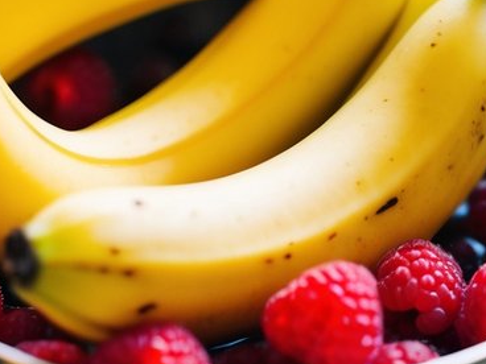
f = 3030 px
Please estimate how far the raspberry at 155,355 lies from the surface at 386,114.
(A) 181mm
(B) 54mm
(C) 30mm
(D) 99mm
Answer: (D)
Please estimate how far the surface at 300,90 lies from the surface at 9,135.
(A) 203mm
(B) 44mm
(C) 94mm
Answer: (C)
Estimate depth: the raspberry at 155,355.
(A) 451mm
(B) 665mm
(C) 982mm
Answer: (B)
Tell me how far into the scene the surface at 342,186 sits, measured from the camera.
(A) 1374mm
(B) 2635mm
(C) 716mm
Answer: (C)
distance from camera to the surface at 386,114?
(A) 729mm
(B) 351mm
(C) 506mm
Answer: (A)
